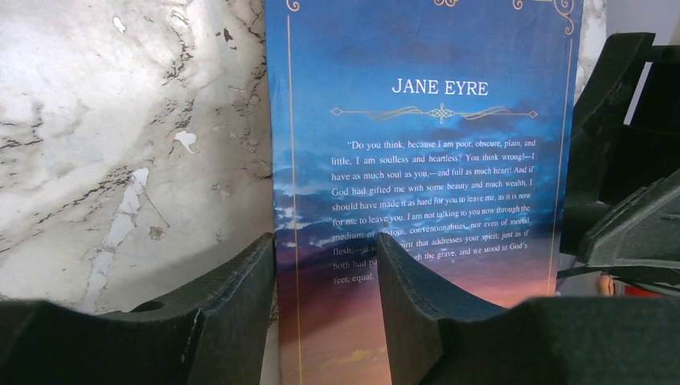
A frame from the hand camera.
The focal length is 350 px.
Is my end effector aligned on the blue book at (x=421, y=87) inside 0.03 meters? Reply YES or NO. NO
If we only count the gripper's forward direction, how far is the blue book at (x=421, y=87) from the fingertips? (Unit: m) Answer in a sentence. Looking down the gripper's axis, the fingertips are behind the blue book at (x=421, y=87) by 0.048 meters.
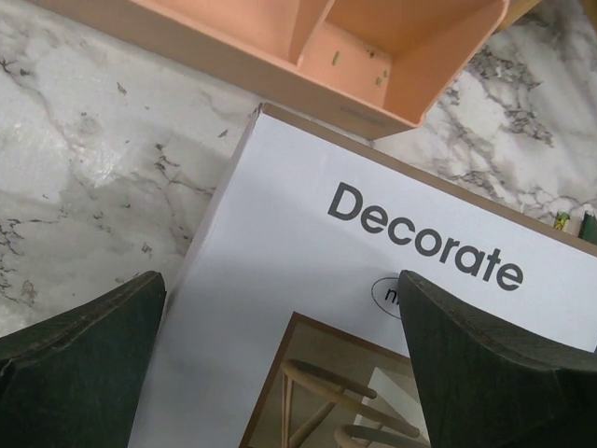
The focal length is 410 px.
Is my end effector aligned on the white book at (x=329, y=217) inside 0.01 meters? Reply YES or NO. NO
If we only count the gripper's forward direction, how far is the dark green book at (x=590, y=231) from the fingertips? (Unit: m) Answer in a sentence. Looking down the gripper's axis, the fingertips are behind the dark green book at (x=590, y=231) by 0.165 meters.
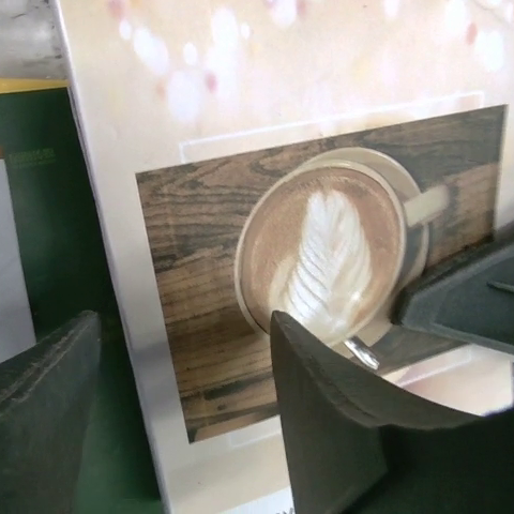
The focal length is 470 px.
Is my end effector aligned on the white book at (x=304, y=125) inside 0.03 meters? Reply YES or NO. NO
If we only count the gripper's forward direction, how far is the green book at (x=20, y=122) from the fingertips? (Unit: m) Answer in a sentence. Looking down the gripper's axis, the fingertips are behind the green book at (x=20, y=122) by 0.067 meters.
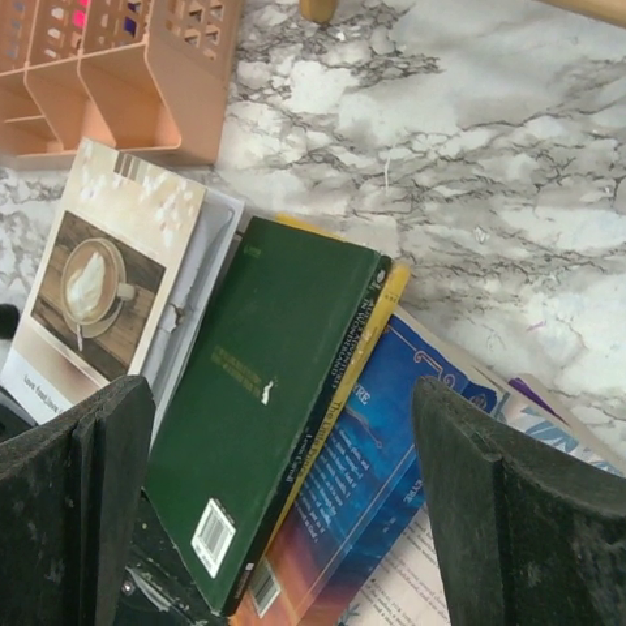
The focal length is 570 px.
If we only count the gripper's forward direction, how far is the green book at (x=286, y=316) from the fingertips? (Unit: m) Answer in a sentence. Looking down the gripper's axis, the fingertips are behind the green book at (x=286, y=316) by 0.139 meters.
